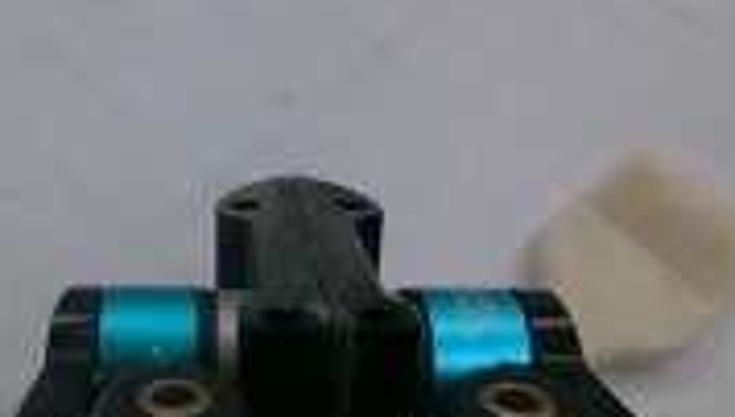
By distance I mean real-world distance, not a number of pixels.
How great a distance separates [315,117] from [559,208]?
0.05 metres

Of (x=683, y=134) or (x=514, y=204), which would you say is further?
(x=683, y=134)

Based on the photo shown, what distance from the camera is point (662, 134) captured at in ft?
0.72

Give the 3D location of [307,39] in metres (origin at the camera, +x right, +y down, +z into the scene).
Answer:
(-0.014, -0.038, 0.201)

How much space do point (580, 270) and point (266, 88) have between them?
0.238 feet

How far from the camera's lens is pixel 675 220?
20.3 centimetres

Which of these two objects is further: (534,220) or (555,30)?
(555,30)

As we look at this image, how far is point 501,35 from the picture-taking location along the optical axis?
223 millimetres

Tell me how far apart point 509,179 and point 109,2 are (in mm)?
93

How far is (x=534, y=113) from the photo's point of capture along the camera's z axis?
21.0cm

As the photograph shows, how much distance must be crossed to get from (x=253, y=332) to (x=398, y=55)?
0.15 meters

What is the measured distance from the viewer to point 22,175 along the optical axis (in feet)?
0.51

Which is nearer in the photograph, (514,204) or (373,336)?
(373,336)

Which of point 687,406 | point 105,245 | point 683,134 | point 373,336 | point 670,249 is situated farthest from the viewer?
point 683,134

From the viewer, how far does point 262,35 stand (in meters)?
0.20

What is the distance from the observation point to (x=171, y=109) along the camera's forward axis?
17.7cm

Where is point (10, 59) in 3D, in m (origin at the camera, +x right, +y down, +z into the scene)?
(-0.071, -0.030, 0.170)

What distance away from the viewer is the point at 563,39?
9.03 inches

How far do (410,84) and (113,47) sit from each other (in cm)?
6.6

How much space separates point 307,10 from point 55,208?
8.1 cm

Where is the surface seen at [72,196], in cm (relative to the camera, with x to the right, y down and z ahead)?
(-5.4, -0.2, 15.7)

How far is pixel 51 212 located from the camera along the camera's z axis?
0.504ft

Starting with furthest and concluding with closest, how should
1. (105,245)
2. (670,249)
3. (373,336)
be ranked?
(670,249)
(105,245)
(373,336)
